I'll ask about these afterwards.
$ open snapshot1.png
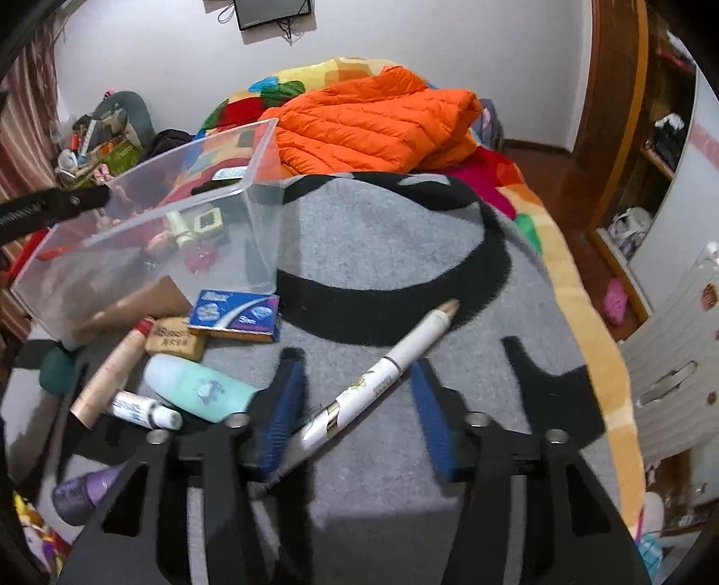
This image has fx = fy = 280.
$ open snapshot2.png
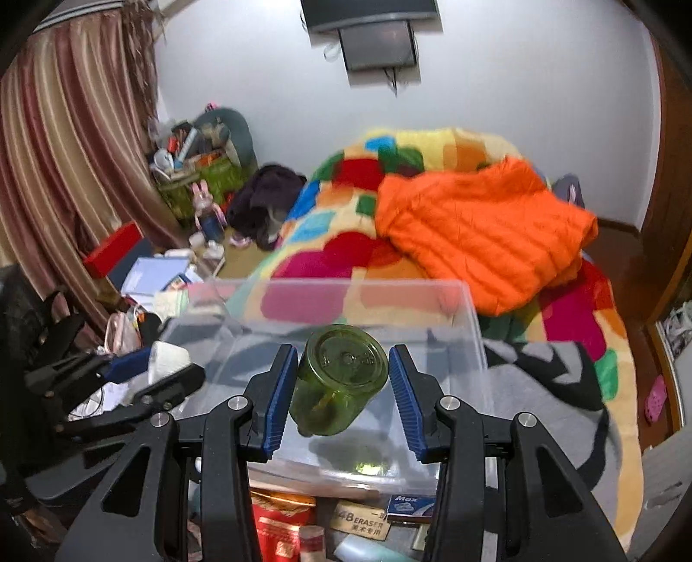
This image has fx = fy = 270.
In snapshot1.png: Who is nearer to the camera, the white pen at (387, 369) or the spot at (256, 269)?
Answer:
the white pen at (387, 369)
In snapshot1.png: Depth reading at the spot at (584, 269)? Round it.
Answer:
roughly 36 inches
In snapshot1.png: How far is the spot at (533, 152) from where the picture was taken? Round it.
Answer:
roughly 63 inches
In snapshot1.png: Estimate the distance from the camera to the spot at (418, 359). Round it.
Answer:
roughly 5 inches
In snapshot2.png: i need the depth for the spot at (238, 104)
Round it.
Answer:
roughly 56 inches
